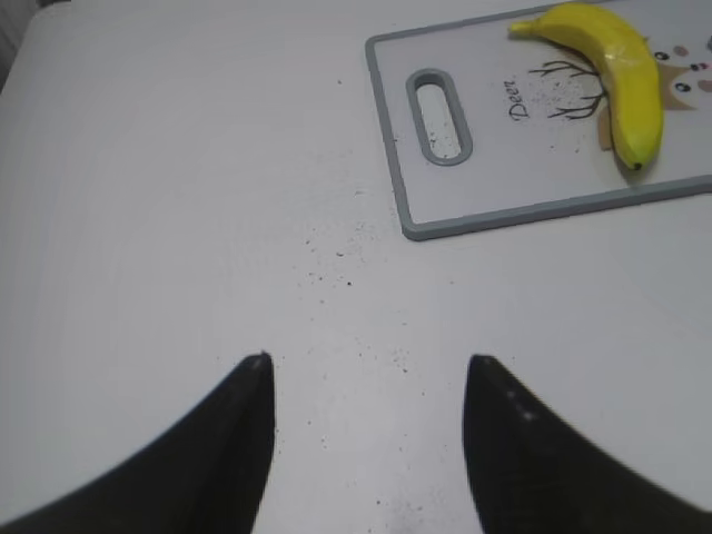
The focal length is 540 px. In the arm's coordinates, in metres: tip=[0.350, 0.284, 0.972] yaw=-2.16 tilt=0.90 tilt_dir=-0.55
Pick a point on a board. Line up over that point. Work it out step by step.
Board: pixel (490, 210)
Spot straight below the gripper: (383, 511)
Gap right in the image ≈ 0.081 m
Gap up in the image ≈ 0.196 m
Image right, in the arm's axes = (cos(yaw), sin(yaw)) = (cos(-2.16), sin(-2.16)) = (-0.556, -0.831)
Image up, in the arm's axes = (-sin(yaw), cos(yaw)) = (0.831, -0.556)
Move = gap right × image right + gap up × image up = 0.081 × (-0.556, -0.831) + 0.196 × (0.831, -0.556) = (0.118, -0.176) m
Target = tip + move = (0.350, 0.284) + (0.118, -0.176) = (0.468, 0.108) m
Length of the move = √(0.118² + (-0.176)²) = 0.212 m
Lined up before moving (within 0.02 m)? 0.212 ≥ 0.02, so no
